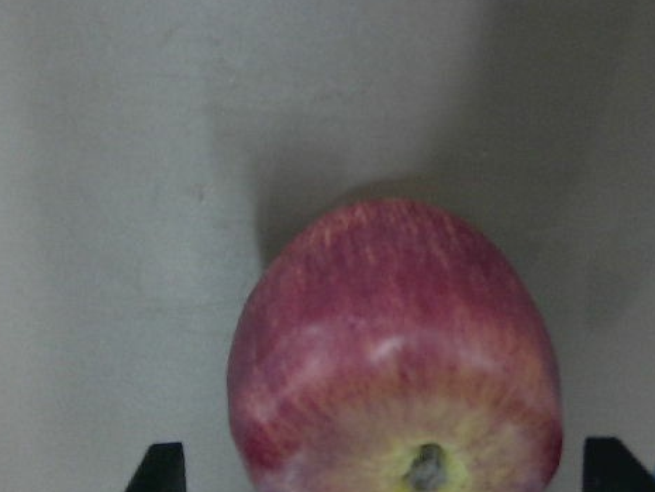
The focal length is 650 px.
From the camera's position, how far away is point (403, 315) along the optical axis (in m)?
0.124

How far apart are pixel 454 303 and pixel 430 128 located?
0.183ft

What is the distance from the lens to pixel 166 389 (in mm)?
202

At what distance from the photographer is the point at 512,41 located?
15.5 cm

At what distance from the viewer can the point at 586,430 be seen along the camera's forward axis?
7.98 inches

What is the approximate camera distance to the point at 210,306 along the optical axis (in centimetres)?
18.9

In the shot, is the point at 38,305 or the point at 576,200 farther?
the point at 38,305

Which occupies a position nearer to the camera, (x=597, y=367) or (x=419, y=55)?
(x=419, y=55)

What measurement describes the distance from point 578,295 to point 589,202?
2.8cm

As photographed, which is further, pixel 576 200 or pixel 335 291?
pixel 576 200

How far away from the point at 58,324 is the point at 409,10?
0.133 m

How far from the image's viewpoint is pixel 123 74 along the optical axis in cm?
16.2

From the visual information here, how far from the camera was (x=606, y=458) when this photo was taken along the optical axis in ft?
0.443

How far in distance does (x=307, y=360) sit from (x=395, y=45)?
79mm

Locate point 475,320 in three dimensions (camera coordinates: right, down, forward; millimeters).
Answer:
(28, 14, 125)

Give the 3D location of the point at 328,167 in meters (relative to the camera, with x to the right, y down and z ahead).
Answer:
(0.000, -0.021, 0.170)

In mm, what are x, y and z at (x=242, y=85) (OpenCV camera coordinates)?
(-21, -40, 162)

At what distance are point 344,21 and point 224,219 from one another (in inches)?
2.40

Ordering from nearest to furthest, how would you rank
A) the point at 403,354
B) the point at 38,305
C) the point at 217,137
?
the point at 403,354
the point at 217,137
the point at 38,305

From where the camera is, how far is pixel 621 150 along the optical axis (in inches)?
6.49

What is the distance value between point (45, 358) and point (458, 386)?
0.442ft

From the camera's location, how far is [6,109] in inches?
6.57

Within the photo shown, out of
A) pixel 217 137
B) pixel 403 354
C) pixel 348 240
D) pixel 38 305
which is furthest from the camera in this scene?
pixel 38 305
